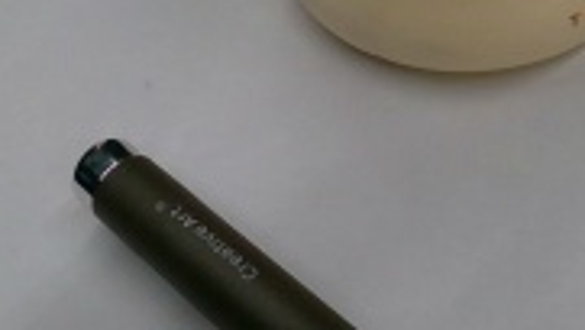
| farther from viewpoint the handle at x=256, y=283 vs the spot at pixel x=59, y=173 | the spot at pixel x=59, y=173 |
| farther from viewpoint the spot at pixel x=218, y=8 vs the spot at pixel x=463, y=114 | the spot at pixel x=218, y=8 |
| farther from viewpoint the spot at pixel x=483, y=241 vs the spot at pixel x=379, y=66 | the spot at pixel x=379, y=66 |
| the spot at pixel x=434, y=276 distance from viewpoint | 15.6 cm |
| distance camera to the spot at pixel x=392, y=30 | 17.6 cm |
